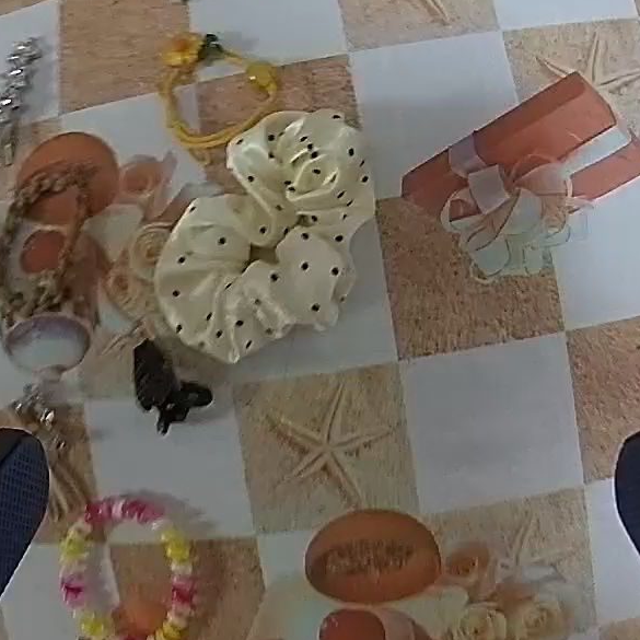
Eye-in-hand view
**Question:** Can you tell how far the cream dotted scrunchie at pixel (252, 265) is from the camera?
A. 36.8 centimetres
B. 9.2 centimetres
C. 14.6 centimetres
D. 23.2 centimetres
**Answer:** D. 23.2 centimetres

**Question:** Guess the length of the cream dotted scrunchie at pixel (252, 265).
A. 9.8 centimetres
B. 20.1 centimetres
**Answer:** A. 9.8 centimetres

